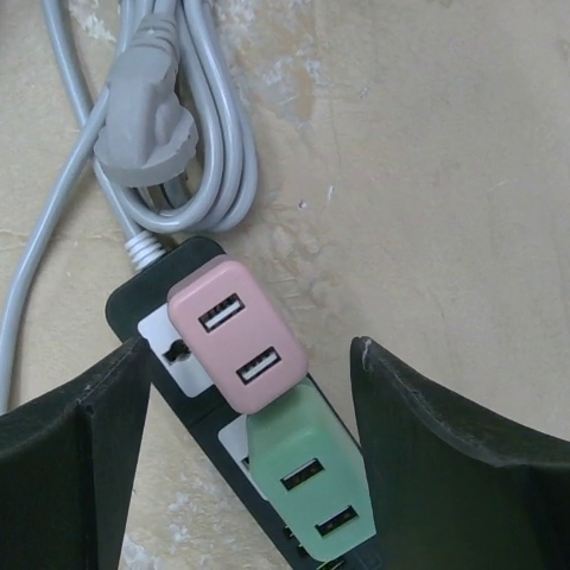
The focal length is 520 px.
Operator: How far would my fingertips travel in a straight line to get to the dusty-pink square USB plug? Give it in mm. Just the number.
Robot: 11
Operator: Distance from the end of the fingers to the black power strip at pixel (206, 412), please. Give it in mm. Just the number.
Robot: 51
